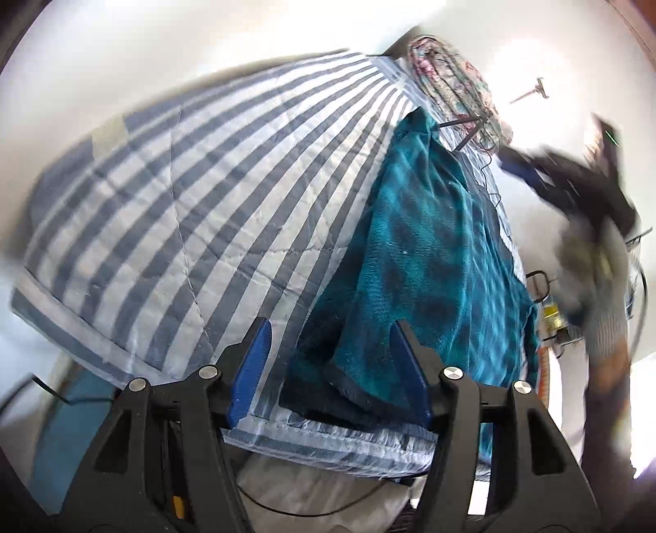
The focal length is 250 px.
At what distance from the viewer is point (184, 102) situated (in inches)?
5.79

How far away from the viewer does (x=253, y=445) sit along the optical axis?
0.106 m

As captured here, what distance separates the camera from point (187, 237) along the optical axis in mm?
125

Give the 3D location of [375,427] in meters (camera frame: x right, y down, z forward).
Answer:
(0.034, 0.113, 0.145)

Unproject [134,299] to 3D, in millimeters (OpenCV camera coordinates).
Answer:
(-94, 18, 96)

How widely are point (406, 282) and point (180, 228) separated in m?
0.163

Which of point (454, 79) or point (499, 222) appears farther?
point (454, 79)

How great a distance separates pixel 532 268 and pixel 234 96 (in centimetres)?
239.6

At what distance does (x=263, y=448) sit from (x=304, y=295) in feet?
0.325

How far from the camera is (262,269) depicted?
0.149m

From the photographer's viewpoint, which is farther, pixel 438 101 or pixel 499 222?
pixel 438 101

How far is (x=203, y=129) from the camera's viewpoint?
151 mm

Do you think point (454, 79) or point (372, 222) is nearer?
point (372, 222)

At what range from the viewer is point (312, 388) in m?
0.127

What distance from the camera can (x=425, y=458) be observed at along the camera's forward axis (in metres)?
0.171

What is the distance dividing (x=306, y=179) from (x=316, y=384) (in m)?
0.156

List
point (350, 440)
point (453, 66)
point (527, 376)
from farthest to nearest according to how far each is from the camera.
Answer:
point (453, 66), point (527, 376), point (350, 440)

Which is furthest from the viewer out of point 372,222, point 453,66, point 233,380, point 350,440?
point 453,66

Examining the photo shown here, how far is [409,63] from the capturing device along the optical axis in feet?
3.016

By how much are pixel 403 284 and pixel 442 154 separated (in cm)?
28.9

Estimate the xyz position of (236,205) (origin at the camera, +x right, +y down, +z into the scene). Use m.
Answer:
(-0.058, -0.037, 0.152)

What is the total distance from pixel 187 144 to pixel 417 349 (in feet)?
0.595

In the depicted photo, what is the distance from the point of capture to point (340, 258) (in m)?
0.192
